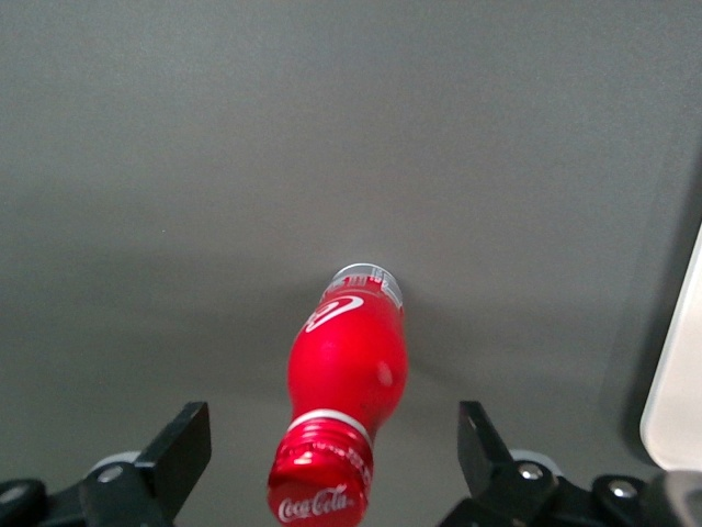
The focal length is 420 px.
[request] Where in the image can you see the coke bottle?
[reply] 342,415
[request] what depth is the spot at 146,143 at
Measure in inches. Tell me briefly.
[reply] It's about 10.7 inches away.
